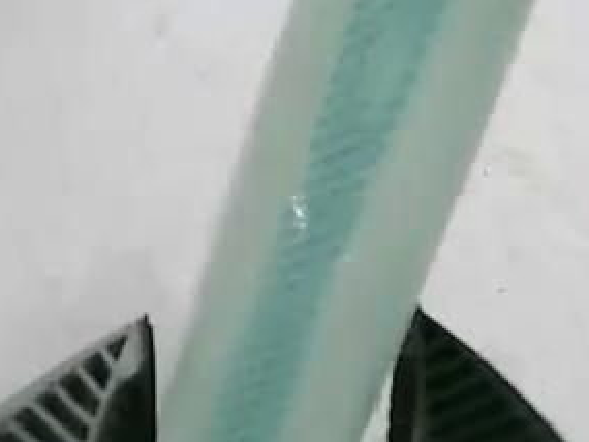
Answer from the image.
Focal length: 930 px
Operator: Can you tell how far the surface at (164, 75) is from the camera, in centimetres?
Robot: ~39.4 centimetres
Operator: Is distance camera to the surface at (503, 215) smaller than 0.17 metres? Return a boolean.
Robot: false
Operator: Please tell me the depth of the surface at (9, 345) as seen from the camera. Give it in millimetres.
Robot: ~304 millimetres
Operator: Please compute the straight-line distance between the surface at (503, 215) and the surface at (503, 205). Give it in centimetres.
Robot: ~0.5 centimetres
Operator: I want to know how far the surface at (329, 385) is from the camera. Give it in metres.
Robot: ~0.127 metres
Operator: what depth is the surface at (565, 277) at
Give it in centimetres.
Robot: ~30.3 centimetres
